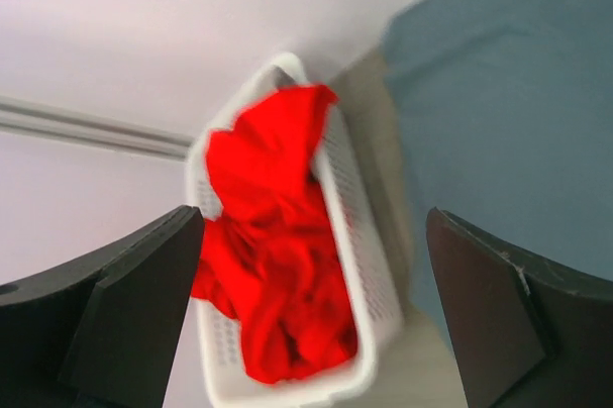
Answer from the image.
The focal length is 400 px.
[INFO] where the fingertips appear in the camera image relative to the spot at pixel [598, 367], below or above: above
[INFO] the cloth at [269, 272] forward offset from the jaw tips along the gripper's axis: 73 millimeters
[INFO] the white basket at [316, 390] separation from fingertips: 250 millimeters
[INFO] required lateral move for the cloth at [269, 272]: left
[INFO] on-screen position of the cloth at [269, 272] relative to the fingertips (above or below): below
